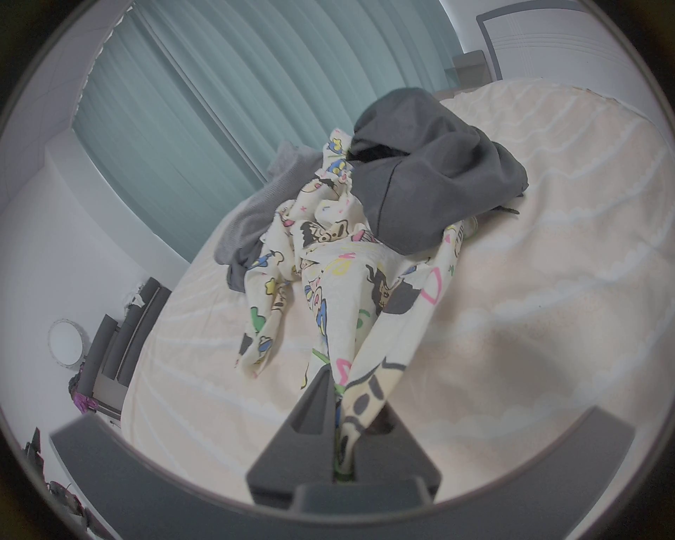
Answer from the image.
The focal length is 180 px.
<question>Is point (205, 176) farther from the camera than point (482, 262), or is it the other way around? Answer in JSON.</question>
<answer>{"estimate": "point (205, 176)"}</answer>
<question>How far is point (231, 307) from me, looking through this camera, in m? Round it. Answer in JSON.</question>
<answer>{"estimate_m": 0.30}</answer>
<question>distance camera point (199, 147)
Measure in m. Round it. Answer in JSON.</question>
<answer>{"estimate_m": 1.03}</answer>
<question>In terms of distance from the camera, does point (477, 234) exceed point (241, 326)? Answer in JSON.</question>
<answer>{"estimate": false}</answer>
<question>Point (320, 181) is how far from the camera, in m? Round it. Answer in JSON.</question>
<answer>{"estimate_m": 0.26}</answer>
